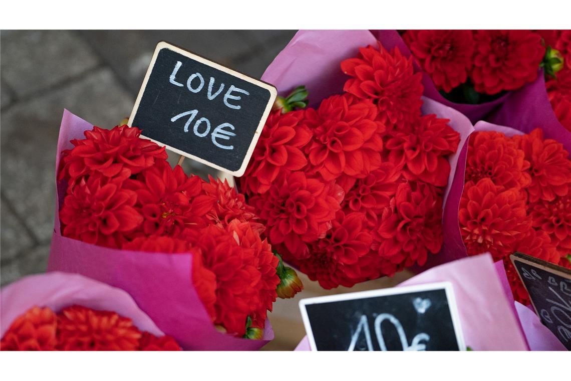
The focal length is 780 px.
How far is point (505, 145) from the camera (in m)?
0.879
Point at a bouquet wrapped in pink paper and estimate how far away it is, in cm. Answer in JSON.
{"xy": [351, 160], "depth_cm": 84.3}
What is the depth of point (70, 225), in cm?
75.5
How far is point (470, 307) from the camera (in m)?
0.722
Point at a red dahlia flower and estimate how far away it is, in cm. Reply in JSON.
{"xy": [229, 275], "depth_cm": 73.2}
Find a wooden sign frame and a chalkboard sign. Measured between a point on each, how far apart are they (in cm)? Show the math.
Wooden sign frame: pixel (386, 293), depth ~ 71.9 cm
Chalkboard sign: pixel (384, 320), depth ~ 72.5 cm
Difference across the image ~ 2.6 cm
Depth difference = 72.5 - 71.9 = 0.6 cm
Straight-line distance = sqrt(difference across the image**2 + depth difference**2) = sqrt(2.6**2 + 0.6**2) = 2.7 cm
